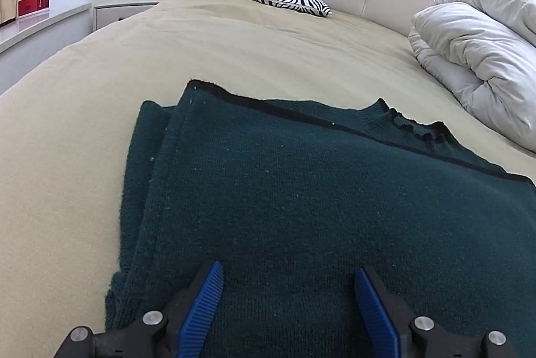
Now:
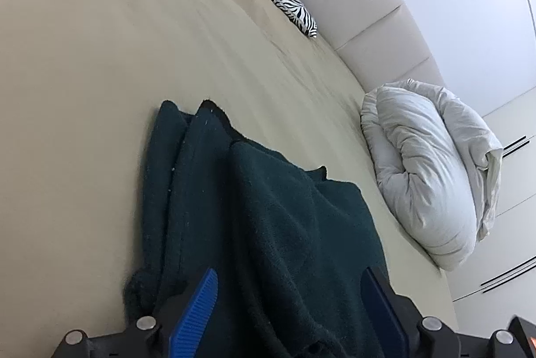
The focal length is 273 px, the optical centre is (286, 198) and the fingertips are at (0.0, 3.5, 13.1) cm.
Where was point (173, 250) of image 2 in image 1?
[144, 240]
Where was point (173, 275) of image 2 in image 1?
[142, 269]
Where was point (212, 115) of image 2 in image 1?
[198, 91]
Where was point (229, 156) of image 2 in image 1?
[232, 125]
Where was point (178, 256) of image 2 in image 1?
[149, 245]
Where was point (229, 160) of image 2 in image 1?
[233, 128]
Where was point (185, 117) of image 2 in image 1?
[170, 109]
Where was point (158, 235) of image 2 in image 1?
[132, 230]
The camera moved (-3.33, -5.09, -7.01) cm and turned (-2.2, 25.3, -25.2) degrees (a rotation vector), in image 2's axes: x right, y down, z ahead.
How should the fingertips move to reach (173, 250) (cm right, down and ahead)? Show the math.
Match in image 1: (144, 240)
Lens distortion: significant, but it mostly cancels in the depth
Without the rotation = (144, 240) rotated by (2.2, -25.3, 25.2) degrees = (-74, 117)
Shift in x = -74 - 173 = -247 px
Pixels from centre = -74 - 286 = -360 px
Depth = (focal length * move right - pixels from centre * move ahead) / shift = (273 * (-3.33) - (-360) * (-7.01)) / (-247) = (-909.09 - 2523.6) / (-247) = -3432.69 / (-247) = 13.9 cm
Right of the camera: about -6.3 cm
Down from the camera: about 2.9 cm
From the fingertips = (right, down, depth) - fingertips = (-6.3, 2.9, 13.9) - (0.0, 3.5, 13.1) = (-6.3, -0.6, 0.8) cm
Between the fingers? no
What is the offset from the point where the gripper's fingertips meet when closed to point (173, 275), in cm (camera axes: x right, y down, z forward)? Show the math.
Match in image 1: (142, 269)
Lens distortion: significant, but it mostly cancels in the depth
Without the rotation = (142, 269) rotated by (2.2, -25.3, 25.2) degrees = (-100, 154)
Shift in x = -100 - 173 = -273 px
Pixels from centre = -100 - 286 = -386 px
Depth = (focal length * move right - pixels from centre * move ahead) / shift = (273 * (-3.33) - (-386) * (-7.01)) / (-273) = (-909.09 - 2705.86) / (-273) = -3614.95 / (-273) = 13.2 cm
Right of the camera: about -6.1 cm
Down from the camera: about 4.1 cm
From the fingertips = (right, down, depth) - fingertips = (-6.1, 4.1, 13.2) - (0.0, 3.5, 13.1) = (-6.1, 0.6, 0.1) cm
Between the fingers? no
